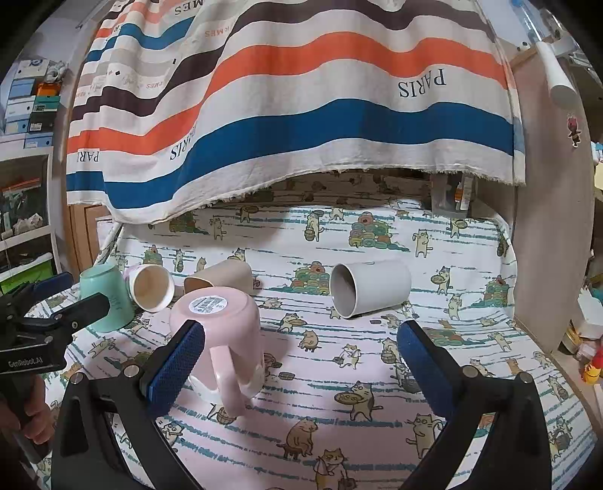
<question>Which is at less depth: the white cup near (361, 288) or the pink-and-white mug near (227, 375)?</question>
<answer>the pink-and-white mug</answer>
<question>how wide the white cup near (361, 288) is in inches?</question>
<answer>2.8in</answer>
